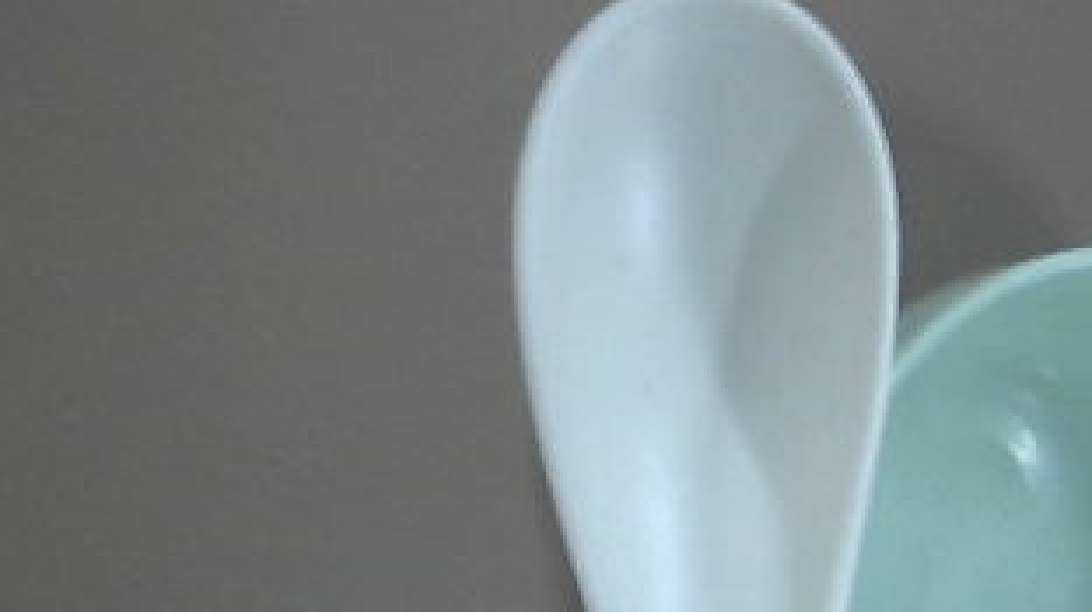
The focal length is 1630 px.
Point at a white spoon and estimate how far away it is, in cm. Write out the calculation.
Pixel: (705, 197)
Endpoints: (547, 475), (866, 475)
Apparent size = 866 - 547 = 319 px
Physical size ≈ 3.0 cm
Depth = focal length × physical size / apparent size = 1630 × 3.0 / 319 = 15.3 cm
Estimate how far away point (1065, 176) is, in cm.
35.2
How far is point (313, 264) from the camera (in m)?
0.285
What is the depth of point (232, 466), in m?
0.280
